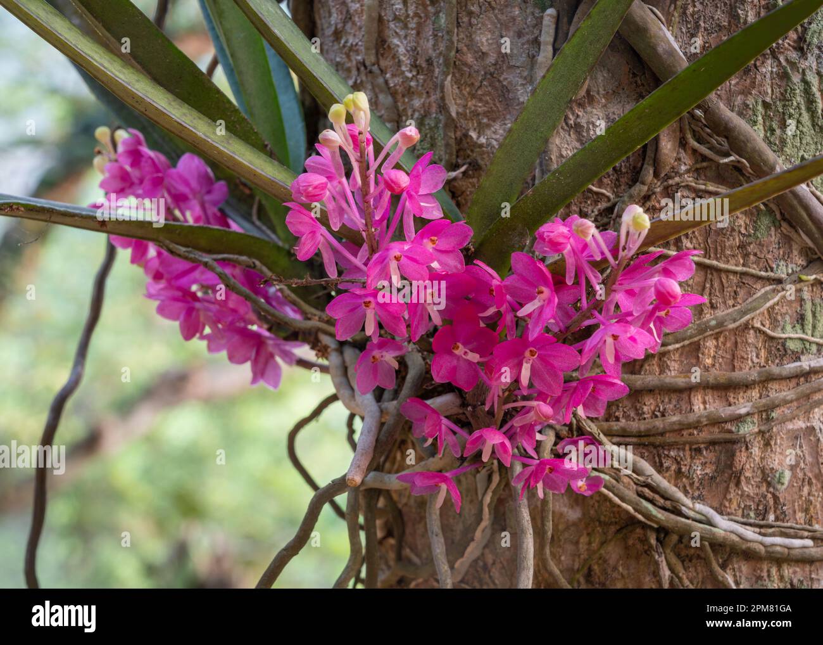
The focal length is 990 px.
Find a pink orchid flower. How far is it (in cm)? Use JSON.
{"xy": [532, 291], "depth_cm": 20.9}
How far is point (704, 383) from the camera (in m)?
0.25
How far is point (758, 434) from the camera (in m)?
0.26
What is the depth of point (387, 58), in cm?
27.5
